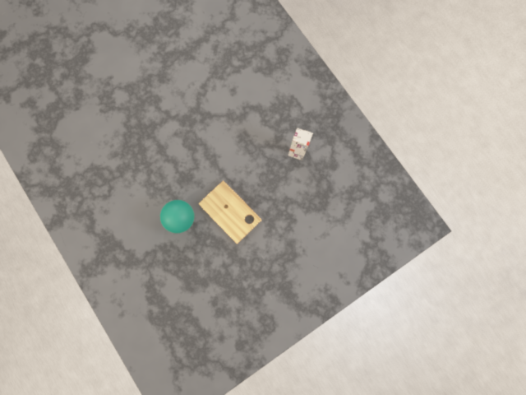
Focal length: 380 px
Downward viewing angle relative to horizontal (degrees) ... 80
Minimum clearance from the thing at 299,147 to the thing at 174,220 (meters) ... 0.196
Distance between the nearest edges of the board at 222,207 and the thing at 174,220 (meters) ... 0.016
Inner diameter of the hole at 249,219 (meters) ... 0.017
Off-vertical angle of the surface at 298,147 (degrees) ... 0
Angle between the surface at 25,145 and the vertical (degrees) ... 90
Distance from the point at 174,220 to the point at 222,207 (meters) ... 0.090
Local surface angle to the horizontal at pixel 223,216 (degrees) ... 0
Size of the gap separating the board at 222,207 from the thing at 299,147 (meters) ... 0.117
